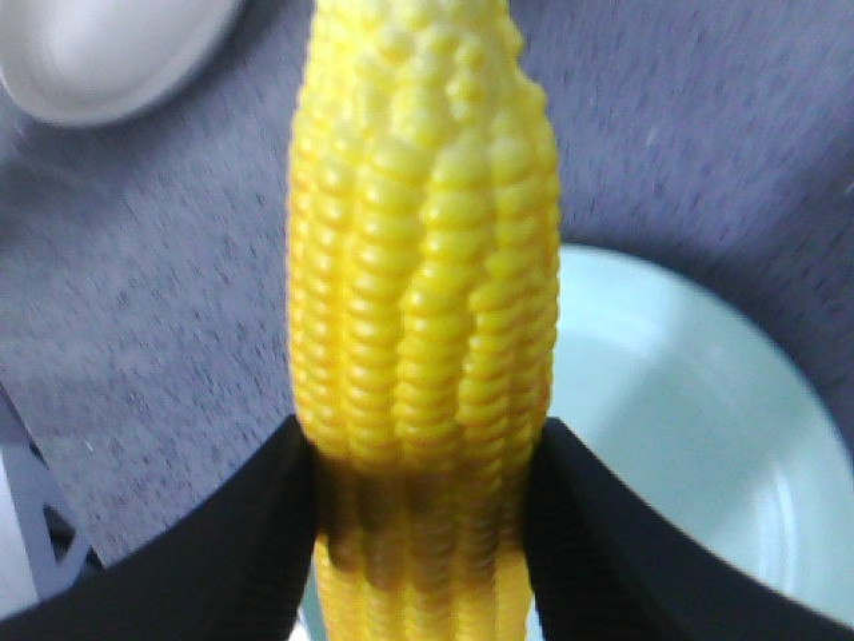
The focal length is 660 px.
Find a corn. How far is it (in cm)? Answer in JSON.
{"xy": [422, 200], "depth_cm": 7.6}
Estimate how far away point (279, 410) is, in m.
0.295
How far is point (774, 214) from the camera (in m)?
0.229
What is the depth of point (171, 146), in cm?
35.4
